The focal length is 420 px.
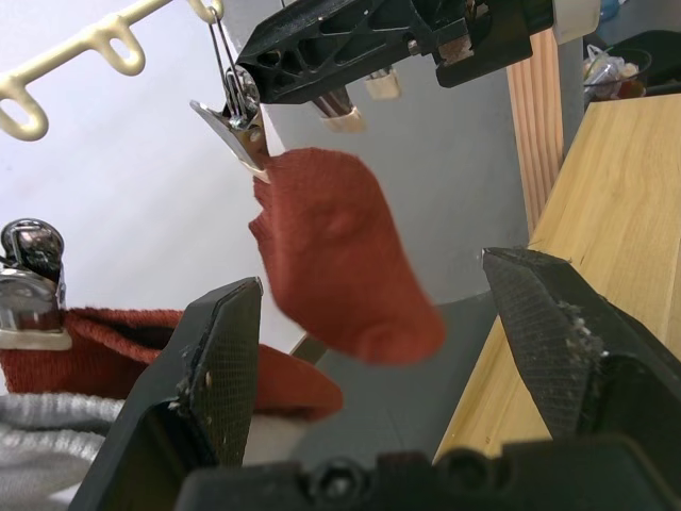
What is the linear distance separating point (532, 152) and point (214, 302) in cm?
42.1

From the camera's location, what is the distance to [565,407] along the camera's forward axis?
71 mm

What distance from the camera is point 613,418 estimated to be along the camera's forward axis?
0.064 metres

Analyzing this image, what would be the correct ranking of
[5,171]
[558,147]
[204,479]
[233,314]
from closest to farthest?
[204,479] → [233,314] → [558,147] → [5,171]

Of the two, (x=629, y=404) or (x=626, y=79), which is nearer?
(x=629, y=404)

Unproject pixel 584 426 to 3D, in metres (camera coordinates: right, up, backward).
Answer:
(0.039, -0.028, -0.066)

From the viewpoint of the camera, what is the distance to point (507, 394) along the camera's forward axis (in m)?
0.257

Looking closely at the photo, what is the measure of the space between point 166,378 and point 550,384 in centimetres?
6.6

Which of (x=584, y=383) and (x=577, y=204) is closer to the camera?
(x=584, y=383)

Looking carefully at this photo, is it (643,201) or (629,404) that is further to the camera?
(643,201)

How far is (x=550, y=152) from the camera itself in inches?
16.29

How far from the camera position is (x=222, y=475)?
0.183 ft

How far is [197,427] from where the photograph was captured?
6.4cm

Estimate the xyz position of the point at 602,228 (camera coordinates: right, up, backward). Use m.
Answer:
(0.195, 0.018, -0.311)

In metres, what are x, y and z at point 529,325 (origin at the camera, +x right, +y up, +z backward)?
(0.037, -0.014, -0.082)

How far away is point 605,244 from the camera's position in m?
0.298

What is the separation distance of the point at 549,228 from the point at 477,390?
14.8cm

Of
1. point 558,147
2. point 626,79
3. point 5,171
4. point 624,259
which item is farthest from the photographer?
point 626,79

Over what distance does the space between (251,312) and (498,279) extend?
5.9 cm

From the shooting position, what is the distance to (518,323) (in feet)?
0.289

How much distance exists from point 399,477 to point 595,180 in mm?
376

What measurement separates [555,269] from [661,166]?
13.66 inches

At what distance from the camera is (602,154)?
376mm
